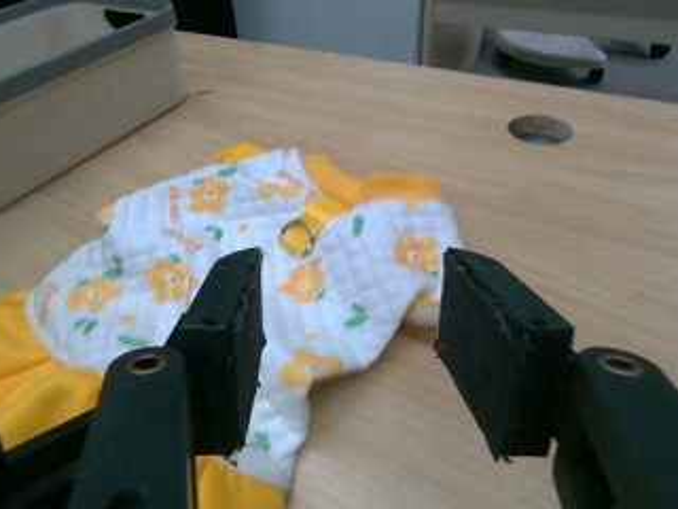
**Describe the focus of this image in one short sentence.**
The image is somewhat soft and slightly blurry overall.

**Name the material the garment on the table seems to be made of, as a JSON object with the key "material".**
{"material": "quilted fabric"}

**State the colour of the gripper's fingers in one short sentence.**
The gripper's fingers are black.

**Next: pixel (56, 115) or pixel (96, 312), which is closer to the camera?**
Pixel (96, 312).

